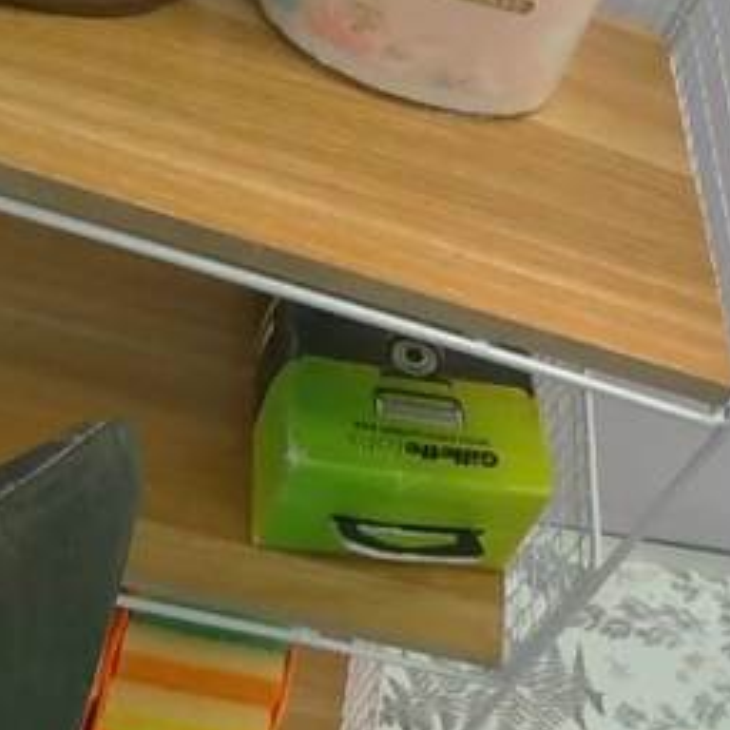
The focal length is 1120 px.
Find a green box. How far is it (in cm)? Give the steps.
Pixel: (403, 451)
Edges: (257, 422), (549, 452)
Apparent span = √((549 - 257)² + (452 - 422)²) = 294 px
True span ≈ 10.5 cm
Distance from the camera = focal length × true span / apparent span = 1120 × 10.5 / 294 = 40.0 cm
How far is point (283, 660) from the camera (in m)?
0.488
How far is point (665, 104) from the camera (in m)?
0.390
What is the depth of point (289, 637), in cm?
39.0
